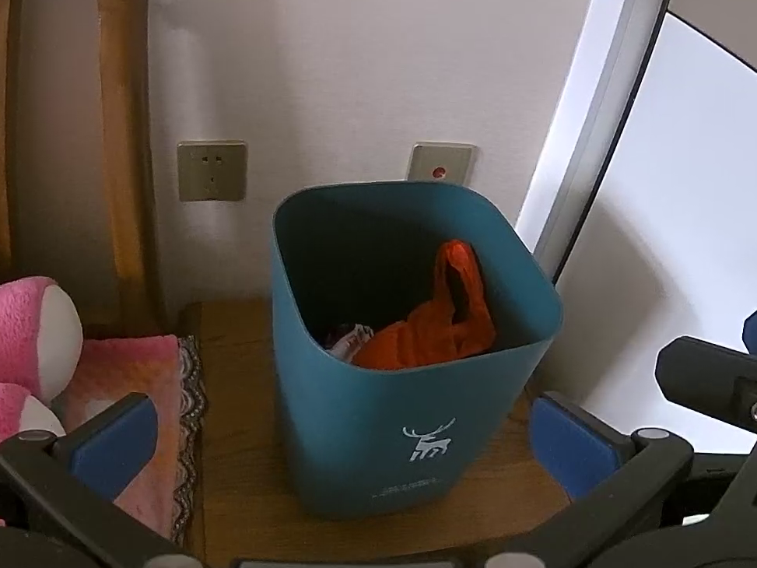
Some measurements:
(1) Nudging the wall switch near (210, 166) so it sits further from the image's vertical centre line means moving it which way, right or left?
A) left
B) right
Solution: A
(2) Should a rope on the wall switch be pulled leftwards to centre it in the frame?
A) yes
B) no
Solution: B
